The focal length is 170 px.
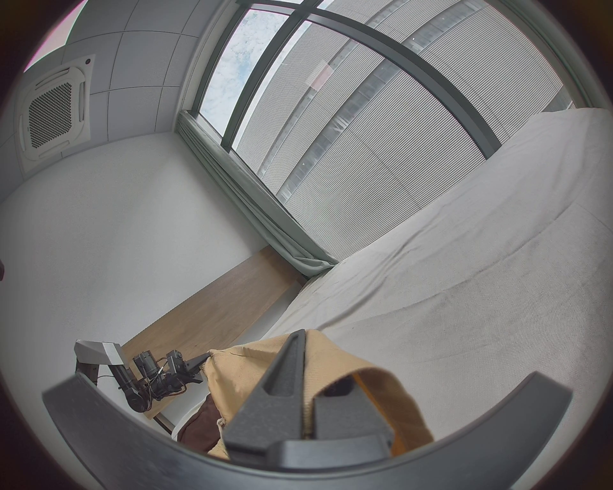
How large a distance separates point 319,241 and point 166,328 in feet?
3.936

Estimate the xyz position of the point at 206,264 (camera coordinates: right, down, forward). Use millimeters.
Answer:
(-728, 142, 1089)

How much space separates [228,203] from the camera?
4.928 ft

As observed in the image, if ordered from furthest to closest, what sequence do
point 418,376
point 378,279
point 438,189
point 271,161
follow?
point 271,161 > point 438,189 > point 378,279 > point 418,376

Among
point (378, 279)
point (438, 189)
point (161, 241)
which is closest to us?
point (378, 279)

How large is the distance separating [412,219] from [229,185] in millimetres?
1454

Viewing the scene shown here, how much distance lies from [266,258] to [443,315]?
4.158ft

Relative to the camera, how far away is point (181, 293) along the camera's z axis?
889 millimetres

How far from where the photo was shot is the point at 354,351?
329mm

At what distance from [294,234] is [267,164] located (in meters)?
0.652

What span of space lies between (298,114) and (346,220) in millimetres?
861

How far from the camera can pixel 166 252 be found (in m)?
0.951

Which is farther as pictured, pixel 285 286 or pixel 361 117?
pixel 285 286

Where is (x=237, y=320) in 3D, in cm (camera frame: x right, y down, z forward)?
(-44.3, 48.5, 95.5)

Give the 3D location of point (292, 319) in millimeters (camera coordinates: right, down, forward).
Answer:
(-73, 397, 840)

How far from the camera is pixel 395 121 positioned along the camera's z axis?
759mm

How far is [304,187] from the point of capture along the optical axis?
3.978 ft

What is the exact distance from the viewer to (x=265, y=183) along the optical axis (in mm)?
1378

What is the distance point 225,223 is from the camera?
4.471ft

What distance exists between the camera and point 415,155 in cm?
78.3

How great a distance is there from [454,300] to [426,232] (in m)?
0.385

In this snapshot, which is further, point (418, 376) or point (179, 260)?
point (179, 260)

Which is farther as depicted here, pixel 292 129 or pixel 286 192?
pixel 286 192
